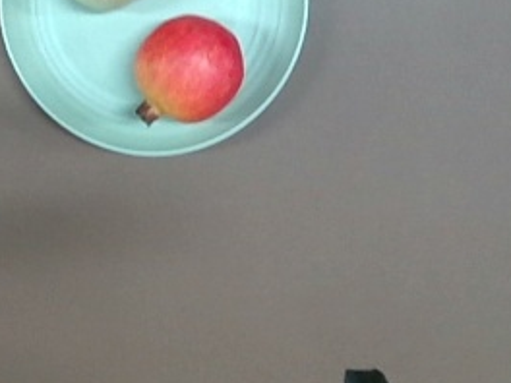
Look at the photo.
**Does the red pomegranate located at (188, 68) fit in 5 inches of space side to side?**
yes

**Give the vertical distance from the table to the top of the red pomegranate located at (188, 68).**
2.8 inches

